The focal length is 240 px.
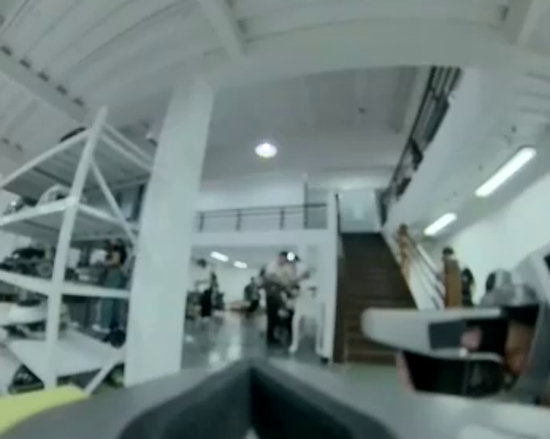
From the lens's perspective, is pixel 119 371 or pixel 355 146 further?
pixel 355 146

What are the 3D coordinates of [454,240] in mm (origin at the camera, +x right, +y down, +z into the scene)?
(4197, 398, 4994)

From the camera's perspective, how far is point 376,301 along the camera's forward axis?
3.670m

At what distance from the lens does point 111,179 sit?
161.4 cm

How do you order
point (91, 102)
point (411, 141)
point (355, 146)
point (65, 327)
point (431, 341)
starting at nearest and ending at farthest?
point (431, 341) → point (65, 327) → point (91, 102) → point (411, 141) → point (355, 146)

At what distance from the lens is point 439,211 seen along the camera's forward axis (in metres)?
4.312

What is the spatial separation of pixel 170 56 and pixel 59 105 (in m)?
1.328

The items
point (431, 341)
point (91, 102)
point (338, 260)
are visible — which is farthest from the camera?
point (338, 260)

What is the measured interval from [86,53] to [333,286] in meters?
3.490

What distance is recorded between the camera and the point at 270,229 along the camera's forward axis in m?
7.530

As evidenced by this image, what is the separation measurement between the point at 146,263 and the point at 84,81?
2053 mm

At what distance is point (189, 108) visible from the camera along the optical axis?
1519 mm

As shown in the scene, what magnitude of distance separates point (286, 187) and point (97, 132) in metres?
6.964

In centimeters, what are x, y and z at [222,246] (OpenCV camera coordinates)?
(-167.1, 85.8, 747.3)

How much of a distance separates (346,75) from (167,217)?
5639 mm

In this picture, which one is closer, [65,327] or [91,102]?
[65,327]

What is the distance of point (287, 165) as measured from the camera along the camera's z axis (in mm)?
7556

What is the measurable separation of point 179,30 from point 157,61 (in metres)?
0.373

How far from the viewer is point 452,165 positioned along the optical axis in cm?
281.7

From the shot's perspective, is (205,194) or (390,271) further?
(205,194)

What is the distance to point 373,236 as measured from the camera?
6.096 meters

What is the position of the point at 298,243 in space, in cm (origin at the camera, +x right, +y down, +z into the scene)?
(71.5, 70.4, 710.4)

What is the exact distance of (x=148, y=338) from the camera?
106.0 centimetres
